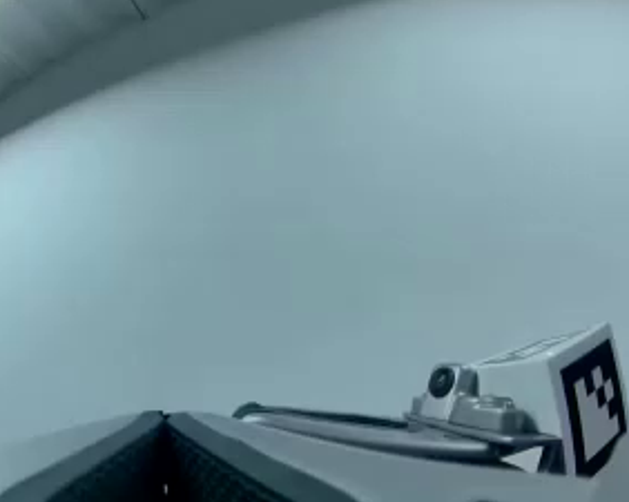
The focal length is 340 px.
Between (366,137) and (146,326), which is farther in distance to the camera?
(366,137)

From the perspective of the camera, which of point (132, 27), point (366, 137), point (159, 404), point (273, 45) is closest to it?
point (159, 404)

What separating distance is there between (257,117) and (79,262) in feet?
2.209

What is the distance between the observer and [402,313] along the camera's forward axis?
2.301 ft

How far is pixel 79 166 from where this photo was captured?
94.2cm

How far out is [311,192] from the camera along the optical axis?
2.670 feet

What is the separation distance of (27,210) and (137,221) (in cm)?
53.5

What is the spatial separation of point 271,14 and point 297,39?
0.198 m

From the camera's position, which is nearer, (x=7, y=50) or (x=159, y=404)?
(x=159, y=404)

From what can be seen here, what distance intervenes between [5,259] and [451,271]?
133.0 cm

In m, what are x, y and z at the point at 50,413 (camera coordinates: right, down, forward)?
(-0.650, 0.451, 0.637)

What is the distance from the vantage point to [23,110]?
1.149m

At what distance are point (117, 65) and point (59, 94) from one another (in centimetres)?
33.4

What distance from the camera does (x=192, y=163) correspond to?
88.5 cm

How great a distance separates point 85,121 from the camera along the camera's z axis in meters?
1.027

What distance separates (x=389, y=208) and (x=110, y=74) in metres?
1.198

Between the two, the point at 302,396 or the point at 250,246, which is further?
the point at 250,246

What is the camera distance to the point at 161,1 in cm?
118.1

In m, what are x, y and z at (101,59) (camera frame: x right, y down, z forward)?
(-0.868, -0.894, 1.171)

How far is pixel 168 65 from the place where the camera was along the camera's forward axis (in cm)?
107.0

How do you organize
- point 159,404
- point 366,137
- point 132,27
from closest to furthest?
point 159,404, point 366,137, point 132,27

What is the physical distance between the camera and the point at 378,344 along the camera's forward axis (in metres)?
0.683

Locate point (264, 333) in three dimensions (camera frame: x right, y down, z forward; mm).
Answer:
(-98, 173, 701)
